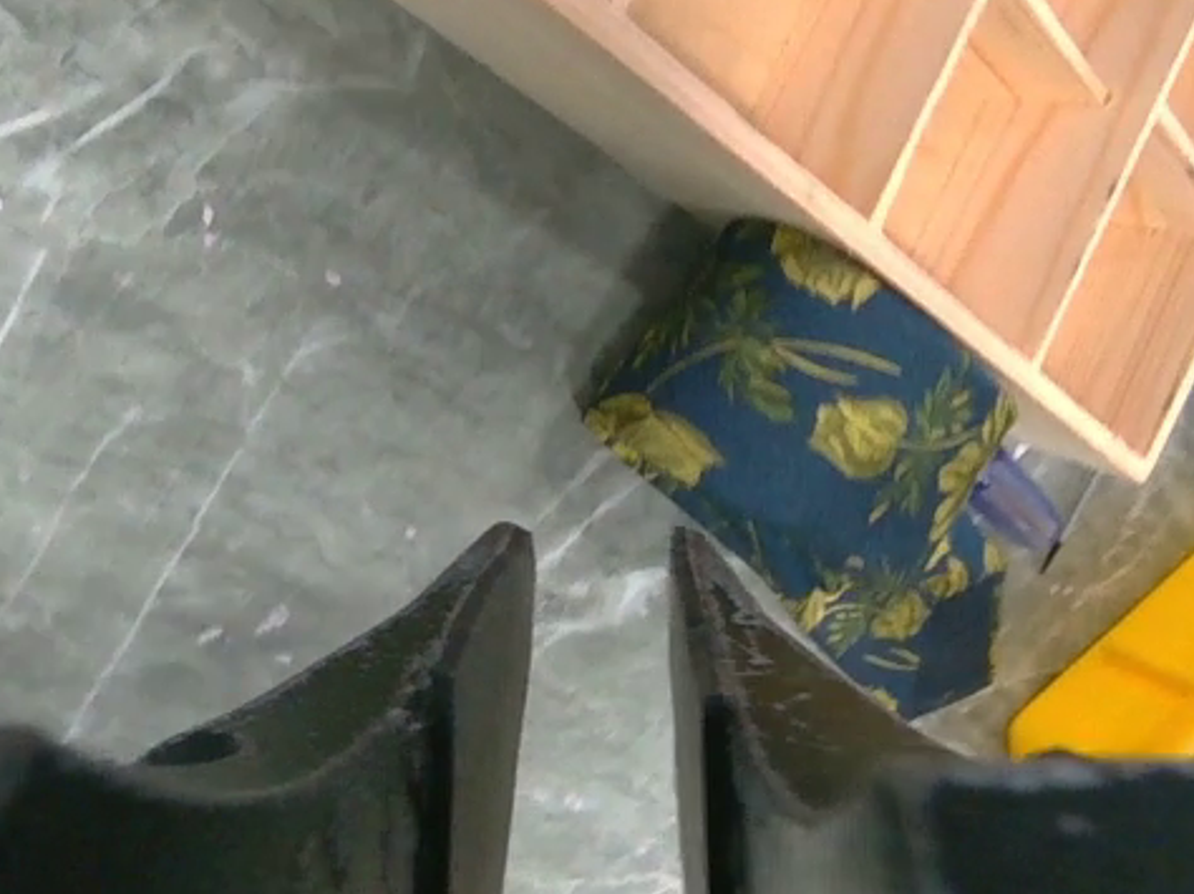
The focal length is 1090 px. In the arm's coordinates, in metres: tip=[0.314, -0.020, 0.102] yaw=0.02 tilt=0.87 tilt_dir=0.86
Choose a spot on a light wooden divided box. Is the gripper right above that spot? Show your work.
Light wooden divided box: at (930, 31)
Where the gripper would land: (325, 399)
Gap right in the picture ~ 0.117 m
Gap up in the picture ~ 0.074 m
Picture right, in the arm's axes = (cos(yaw), sin(yaw)) = (cos(0.02), sin(0.02)) = (1.000, 0.020)
Picture up, in the arm's axes = (-sin(yaw), cos(yaw)) = (-0.020, 1.000)
Move = gap right * picture right + gap up * picture up = 0.117 * (1.000, 0.020) + 0.074 * (-0.020, 1.000) = (0.116, 0.076) m
Goal = tip + move = (0.314, -0.020) + (0.116, 0.076) = (0.430, 0.056) m
Distance to move = sqrt(0.116**2 + 0.076**2) = 0.139 m
Lined up (within 0.02 m)? 0.139 >= 0.02, so no
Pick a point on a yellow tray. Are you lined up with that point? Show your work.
Yellow tray: at (1152, 693)
Where the gripper would land: (325, 399)
Gap right in the picture ~ 0.289 m
Gap up in the picture ~ -0.150 m
Picture right, in the arm's axes = (cos(yaw), sin(yaw)) = (cos(0.02), sin(0.02)) = (1.000, 0.020)
Picture up, in the arm's axes = (-sin(yaw), cos(yaw)) = (-0.020, 1.000)
Move = gap right * picture right + gap up * picture up = 0.289 * (1.000, 0.020) + (-0.150) * (-0.020, 1.000) = (0.292, -0.144) m
Goal = tip + move = (0.314, -0.020) + (0.292, -0.144) = (0.606, -0.164) m
Distance to move = sqrt(0.292**2 + (-0.144)**2) = 0.326 m
Lined up (within 0.02 m)? 0.326 >= 0.02, so no
